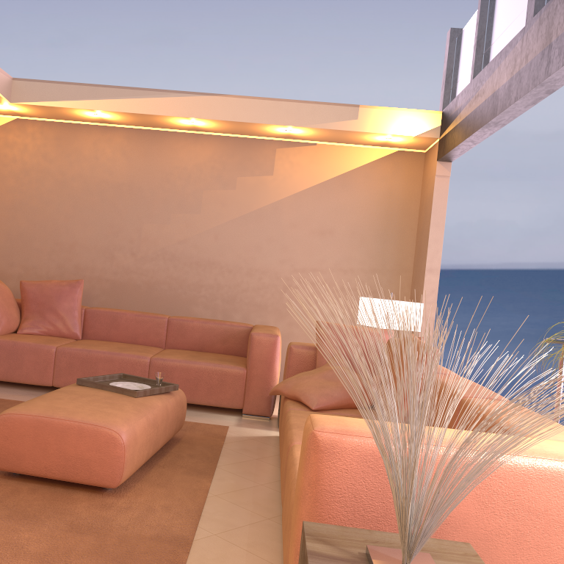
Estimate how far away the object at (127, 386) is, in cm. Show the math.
Endpoints: (110, 383), (150, 388)
Actual span ≈ 23.6 cm
Apparent span = √((150 − 110)² + (388 − 383)²) = 40 px
Focal length ≈ 650 px
Depth = focal length × actual span ÷ apparent span = 650 × 23.6 ÷ 40 = 383.5 cm
